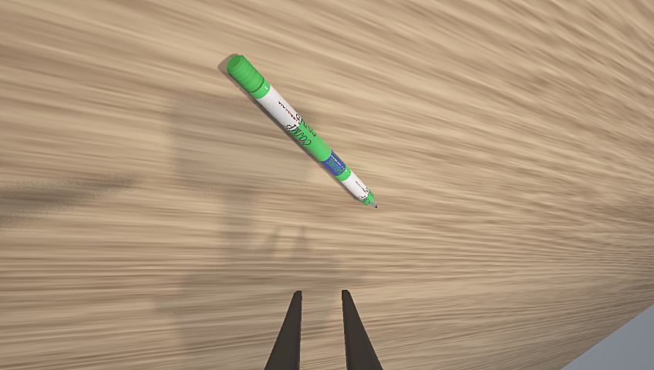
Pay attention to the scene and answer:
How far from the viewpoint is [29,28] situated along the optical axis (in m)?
0.137

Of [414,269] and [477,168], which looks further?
[414,269]

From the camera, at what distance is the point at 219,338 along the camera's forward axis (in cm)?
32.1

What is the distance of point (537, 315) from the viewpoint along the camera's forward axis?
627mm

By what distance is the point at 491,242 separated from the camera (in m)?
0.387

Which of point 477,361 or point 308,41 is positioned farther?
point 477,361

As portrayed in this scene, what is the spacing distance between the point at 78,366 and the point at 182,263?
0.116 meters

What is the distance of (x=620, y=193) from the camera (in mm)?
421

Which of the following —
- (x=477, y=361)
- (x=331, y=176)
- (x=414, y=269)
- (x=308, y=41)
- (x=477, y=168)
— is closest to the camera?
(x=308, y=41)

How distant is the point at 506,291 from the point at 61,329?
456mm

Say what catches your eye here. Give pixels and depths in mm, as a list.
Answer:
- pen (297, 126): 195 mm

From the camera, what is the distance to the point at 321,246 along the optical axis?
0.943 ft

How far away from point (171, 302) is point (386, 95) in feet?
0.619

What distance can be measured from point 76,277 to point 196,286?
6.9cm

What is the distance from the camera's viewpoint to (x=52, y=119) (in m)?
0.160

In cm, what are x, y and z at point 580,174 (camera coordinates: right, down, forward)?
(22.2, -0.9, 36.0)

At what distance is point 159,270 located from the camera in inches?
9.53

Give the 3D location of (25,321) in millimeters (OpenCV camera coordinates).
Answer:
(-169, 76, 229)
